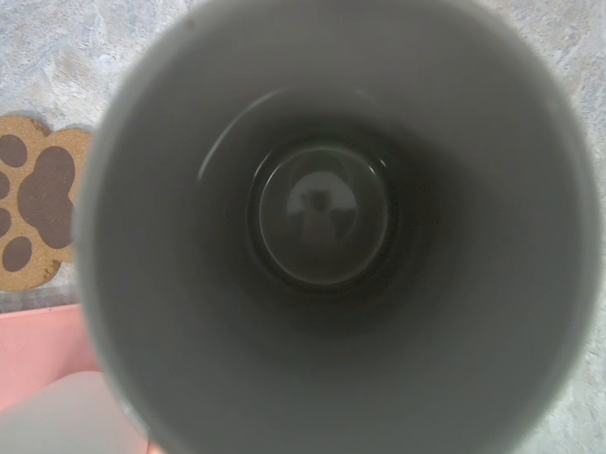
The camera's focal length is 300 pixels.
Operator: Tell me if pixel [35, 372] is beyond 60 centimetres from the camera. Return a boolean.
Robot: False
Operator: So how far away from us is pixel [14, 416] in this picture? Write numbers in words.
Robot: Seventeen centimetres.
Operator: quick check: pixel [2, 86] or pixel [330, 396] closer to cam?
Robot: Pixel [330, 396].
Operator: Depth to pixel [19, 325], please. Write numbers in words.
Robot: Twenty-four centimetres.
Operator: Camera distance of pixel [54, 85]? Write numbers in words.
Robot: Twenty-four centimetres.
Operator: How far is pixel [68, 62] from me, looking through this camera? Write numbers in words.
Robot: Twenty-four centimetres.
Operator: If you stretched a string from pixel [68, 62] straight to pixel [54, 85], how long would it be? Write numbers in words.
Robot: Two centimetres.
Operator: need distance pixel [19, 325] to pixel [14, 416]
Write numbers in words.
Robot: Eight centimetres.
